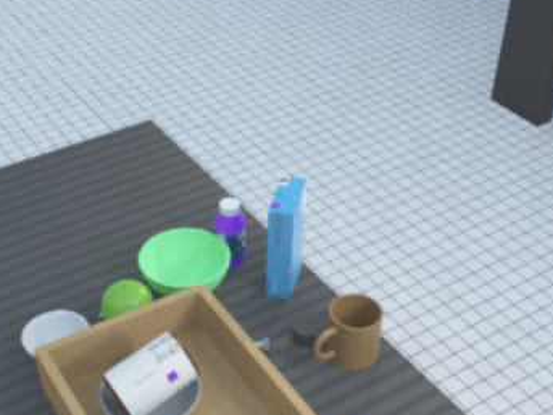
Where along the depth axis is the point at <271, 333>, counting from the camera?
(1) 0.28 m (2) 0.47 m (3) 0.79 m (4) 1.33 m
4
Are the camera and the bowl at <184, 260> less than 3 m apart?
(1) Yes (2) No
1
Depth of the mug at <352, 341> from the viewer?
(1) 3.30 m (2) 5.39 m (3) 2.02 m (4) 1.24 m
4
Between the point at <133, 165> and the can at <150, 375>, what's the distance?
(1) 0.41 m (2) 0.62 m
2
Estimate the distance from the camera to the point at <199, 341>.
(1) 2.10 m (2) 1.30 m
2
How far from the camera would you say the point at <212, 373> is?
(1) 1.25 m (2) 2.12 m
1
